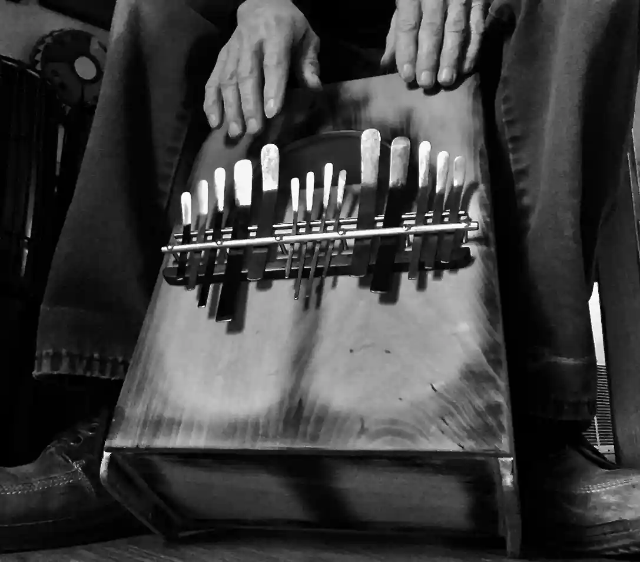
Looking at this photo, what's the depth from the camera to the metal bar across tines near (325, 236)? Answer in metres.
0.755

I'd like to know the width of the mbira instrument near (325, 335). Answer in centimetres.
34.4

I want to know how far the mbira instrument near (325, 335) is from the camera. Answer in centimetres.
73.4

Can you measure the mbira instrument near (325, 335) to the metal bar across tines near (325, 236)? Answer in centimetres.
9.4

